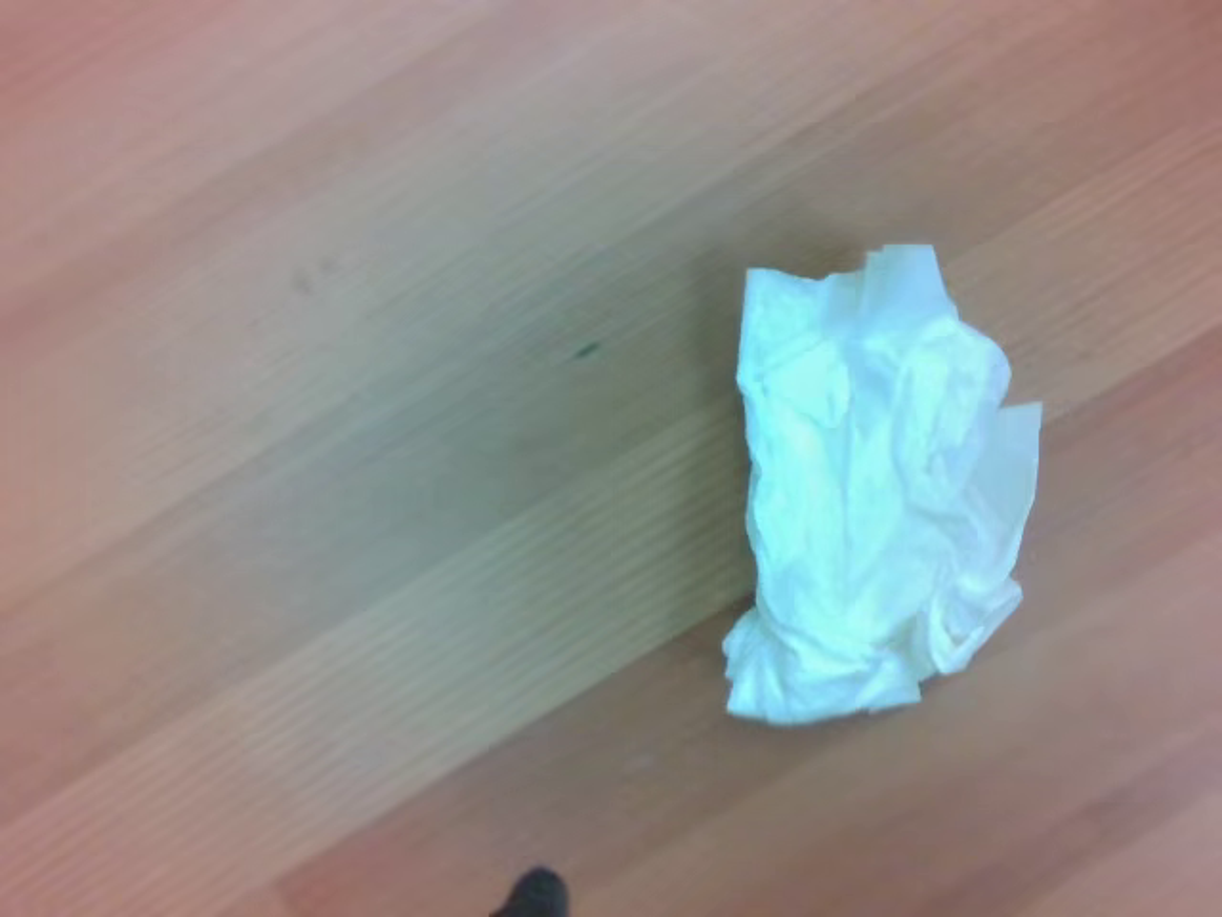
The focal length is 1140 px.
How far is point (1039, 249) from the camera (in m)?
0.24
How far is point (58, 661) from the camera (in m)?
0.24
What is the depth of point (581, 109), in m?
0.25
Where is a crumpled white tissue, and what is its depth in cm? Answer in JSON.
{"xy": [875, 520], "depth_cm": 21.6}
